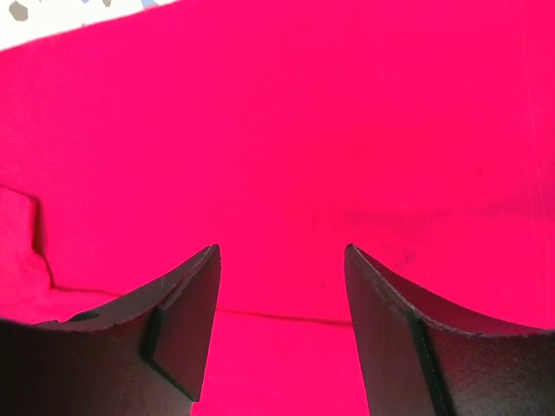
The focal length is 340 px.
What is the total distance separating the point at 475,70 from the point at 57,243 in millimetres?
359

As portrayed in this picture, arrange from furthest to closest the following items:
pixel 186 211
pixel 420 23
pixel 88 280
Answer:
pixel 88 280
pixel 186 211
pixel 420 23

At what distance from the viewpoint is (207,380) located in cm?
29.6

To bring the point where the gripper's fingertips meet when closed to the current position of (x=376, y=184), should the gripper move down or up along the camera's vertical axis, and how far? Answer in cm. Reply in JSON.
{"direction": "up", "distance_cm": 3.7}

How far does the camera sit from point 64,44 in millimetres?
269

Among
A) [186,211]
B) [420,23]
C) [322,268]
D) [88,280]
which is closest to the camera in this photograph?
[420,23]

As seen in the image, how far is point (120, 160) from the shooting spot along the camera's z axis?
275 mm

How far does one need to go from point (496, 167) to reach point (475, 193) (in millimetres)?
19

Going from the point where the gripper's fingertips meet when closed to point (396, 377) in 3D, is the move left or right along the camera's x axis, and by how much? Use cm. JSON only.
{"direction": "right", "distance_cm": 2.8}

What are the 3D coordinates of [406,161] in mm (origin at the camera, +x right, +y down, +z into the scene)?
(77, -33, 214)

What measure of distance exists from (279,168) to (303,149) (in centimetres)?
2.2

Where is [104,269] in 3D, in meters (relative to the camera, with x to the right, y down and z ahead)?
(-0.161, 0.050, 0.303)

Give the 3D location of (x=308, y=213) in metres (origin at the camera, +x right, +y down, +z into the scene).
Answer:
(0.017, 0.000, 0.239)

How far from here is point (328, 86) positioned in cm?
21.8

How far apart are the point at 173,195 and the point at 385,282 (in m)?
0.21

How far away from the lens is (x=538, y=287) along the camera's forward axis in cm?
20.5

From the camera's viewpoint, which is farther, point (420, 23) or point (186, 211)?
point (186, 211)

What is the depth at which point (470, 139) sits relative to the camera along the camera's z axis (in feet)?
0.66

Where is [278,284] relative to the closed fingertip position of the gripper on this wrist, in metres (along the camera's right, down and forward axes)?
(-0.003, 0.036, 0.107)

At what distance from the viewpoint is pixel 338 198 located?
0.757 feet

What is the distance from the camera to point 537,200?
0.20 meters

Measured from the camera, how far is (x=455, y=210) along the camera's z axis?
21.1 cm

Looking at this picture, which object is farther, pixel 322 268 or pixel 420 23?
pixel 322 268

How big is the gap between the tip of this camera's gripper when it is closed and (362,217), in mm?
97

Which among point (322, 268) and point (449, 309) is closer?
point (449, 309)

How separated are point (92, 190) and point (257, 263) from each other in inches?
6.23

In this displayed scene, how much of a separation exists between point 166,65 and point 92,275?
19.7cm
